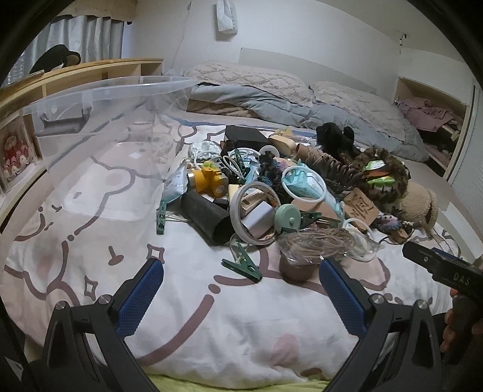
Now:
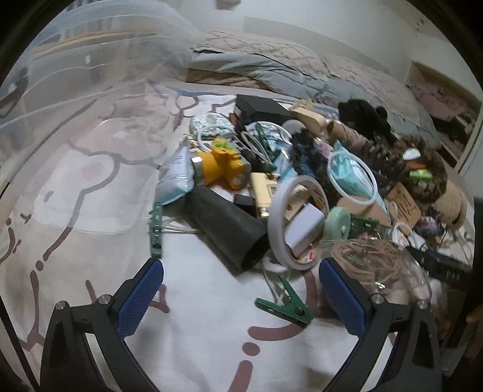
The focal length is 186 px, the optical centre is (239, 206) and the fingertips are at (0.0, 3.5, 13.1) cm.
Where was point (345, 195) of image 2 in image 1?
[294, 196]
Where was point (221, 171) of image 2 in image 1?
[207, 183]
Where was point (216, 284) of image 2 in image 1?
[197, 250]
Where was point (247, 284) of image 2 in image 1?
[218, 252]
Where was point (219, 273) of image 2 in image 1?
[199, 244]
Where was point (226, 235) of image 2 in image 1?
[204, 219]
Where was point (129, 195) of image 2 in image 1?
[143, 198]
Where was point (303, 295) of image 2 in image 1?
[257, 261]
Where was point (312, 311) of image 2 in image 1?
[263, 271]
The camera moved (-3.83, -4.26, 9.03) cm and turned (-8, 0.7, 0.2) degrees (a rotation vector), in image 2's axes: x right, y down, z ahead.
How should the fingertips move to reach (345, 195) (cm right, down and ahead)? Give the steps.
Match in image 1: (294, 196)
Lens distortion: too large to triangulate
Depth by eye ~ 18.2 cm
Right of the camera ~ 11.7 cm
Down from the camera ~ -1.3 cm
From the fingertips = (right, down, depth) - fingertips = (11.7, -1.3, 18.2) - (0.0, 3.5, 13.1) = (11.7, -4.8, 5.1) cm
Between the fingers? no
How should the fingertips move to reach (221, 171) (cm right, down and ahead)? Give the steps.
Match in image 1: (207, 183)
Lens distortion: small
With the camera's turn undone = (207, 183) rotated by (8, -0.7, -0.2) degrees = (204, 156)
Shift in x = 204 - 221 = -17 px
Pixels from centre = 204 - 239 = -35 px
Depth = (focal length * move right - pixels from centre * move ahead) / shift = (186 * (-3.83) - (-35) * 9.03) / (-17) = (-712.38 - (-316.05)) / (-17) = -396.33 / (-17) = 23.3 cm
Right of the camera ~ -2.4 cm
Down from the camera ~ -4.5 cm
From the fingertips = (right, down, depth) - fingertips = (-2.4, -4.5, 23.3) - (0.0, 3.5, 13.1) = (-2.4, -8.0, 10.2) cm
Between the fingers? no
